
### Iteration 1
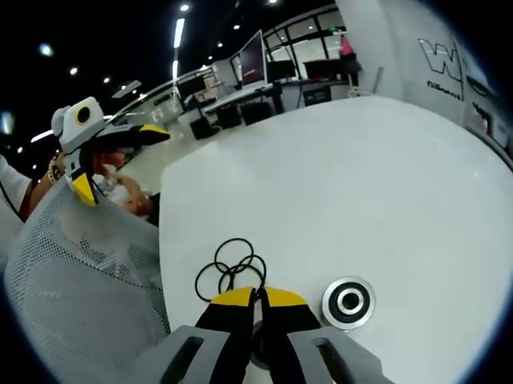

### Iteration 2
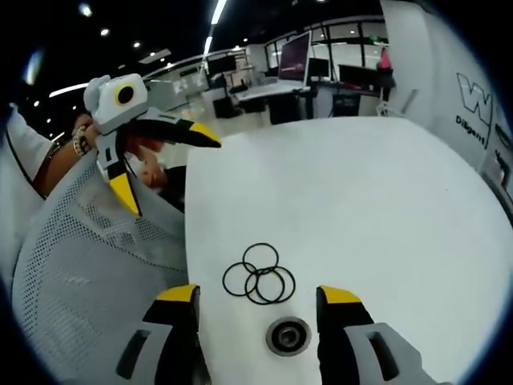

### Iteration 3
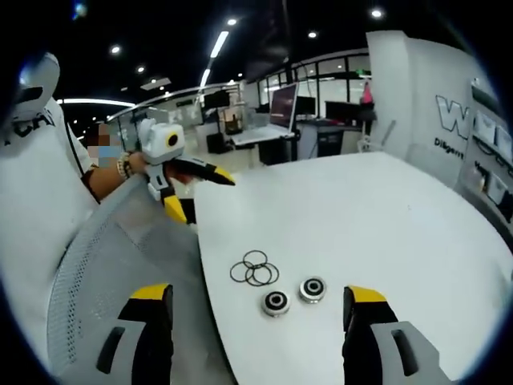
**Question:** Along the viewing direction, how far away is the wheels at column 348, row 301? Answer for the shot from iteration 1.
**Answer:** 90 millimetres.

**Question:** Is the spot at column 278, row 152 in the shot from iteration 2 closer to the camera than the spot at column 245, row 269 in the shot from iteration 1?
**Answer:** No.

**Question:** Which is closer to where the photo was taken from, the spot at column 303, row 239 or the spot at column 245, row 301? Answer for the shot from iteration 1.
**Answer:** The spot at column 245, row 301.

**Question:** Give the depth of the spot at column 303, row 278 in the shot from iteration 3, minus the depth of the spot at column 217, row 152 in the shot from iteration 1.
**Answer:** -151 millimetres.

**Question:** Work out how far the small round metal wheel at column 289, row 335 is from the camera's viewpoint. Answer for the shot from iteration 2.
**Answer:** 116 millimetres.

